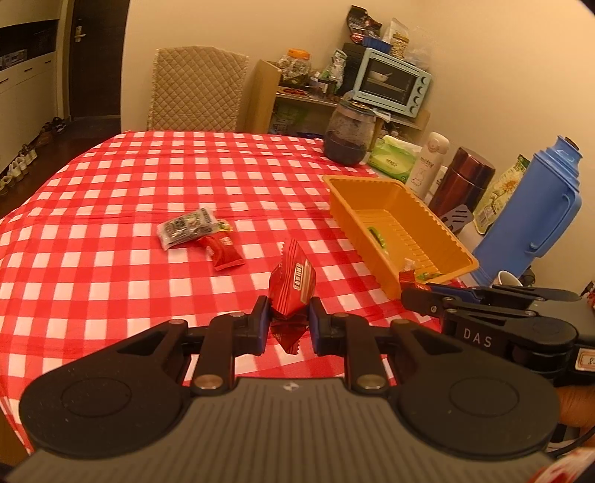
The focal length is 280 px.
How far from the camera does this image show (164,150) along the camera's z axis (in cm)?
57.9

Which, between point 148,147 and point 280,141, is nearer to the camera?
point 148,147

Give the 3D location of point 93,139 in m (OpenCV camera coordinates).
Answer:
(-1.834, -0.896, 2.012)

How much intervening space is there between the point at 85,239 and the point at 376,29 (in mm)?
1709

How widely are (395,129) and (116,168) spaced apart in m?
1.417

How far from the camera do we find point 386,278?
15.12 inches

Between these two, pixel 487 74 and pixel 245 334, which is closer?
pixel 245 334

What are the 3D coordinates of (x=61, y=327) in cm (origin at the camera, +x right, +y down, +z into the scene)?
(-26.8, 10.8, 22.9)

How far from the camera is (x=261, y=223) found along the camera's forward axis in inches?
18.03

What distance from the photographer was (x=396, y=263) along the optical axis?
1.523 feet

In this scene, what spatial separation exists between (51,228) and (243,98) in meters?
1.290

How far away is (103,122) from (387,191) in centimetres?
300.4

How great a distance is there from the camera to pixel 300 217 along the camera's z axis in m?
0.496

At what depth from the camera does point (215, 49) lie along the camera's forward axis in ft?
3.305

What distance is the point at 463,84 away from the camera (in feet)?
3.433

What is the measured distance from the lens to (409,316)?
374 mm

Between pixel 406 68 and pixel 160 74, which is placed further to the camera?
pixel 406 68

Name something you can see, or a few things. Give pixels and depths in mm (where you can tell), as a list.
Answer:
- red snack packet (292,284): 143 mm
- clear dark packet (186,227)
- tray (350,197)
- small green candy (224,225): 409 mm
